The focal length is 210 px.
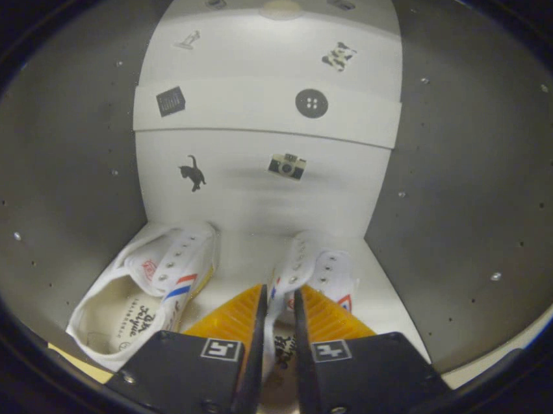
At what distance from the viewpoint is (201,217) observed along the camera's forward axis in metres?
0.287

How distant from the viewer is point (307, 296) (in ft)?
0.436

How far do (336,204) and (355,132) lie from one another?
115 millimetres

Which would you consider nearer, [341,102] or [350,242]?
[341,102]

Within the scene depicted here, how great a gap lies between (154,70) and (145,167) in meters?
0.165

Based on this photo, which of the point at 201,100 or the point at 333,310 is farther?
the point at 201,100

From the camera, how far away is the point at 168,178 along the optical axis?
259 millimetres

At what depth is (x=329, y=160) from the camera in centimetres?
25.3

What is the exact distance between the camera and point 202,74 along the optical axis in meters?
0.197

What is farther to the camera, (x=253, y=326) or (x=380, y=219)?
(x=380, y=219)

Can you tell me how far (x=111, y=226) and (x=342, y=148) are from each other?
0.316 metres

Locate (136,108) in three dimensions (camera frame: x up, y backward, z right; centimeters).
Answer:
(15.5, -20.8, -19.6)

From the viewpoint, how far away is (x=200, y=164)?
25.2 cm

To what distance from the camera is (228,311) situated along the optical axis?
110 mm

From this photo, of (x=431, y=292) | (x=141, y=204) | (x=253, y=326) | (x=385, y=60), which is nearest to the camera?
(x=253, y=326)

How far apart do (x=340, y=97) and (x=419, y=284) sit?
260mm

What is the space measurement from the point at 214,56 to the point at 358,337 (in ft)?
1.092

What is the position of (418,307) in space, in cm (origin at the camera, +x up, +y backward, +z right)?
(-11.7, -14.7, 14.1)

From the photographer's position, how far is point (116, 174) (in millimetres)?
204

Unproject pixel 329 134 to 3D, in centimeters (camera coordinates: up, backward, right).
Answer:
(10.2, -23.7, 6.5)

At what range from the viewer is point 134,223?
0.831 feet

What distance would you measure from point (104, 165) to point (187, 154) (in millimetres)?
113

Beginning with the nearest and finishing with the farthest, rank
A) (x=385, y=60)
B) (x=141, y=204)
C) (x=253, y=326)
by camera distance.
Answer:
(x=253, y=326), (x=385, y=60), (x=141, y=204)
